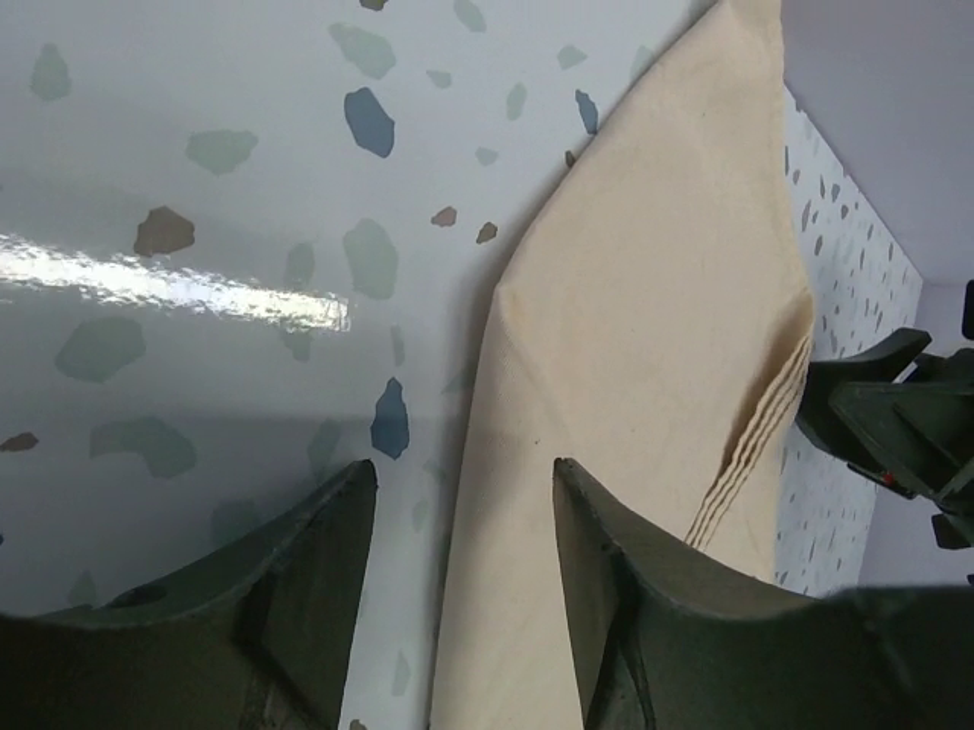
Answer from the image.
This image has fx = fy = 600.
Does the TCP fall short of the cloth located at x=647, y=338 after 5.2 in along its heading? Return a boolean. false
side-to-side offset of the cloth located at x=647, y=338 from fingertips Should be 6.9 cm right.
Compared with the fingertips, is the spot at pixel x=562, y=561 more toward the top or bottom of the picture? The spot at pixel x=562, y=561 is nearer the bottom of the picture than the fingertips.
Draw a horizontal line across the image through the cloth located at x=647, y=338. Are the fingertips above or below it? In the image, the fingertips are below the cloth located at x=647, y=338.
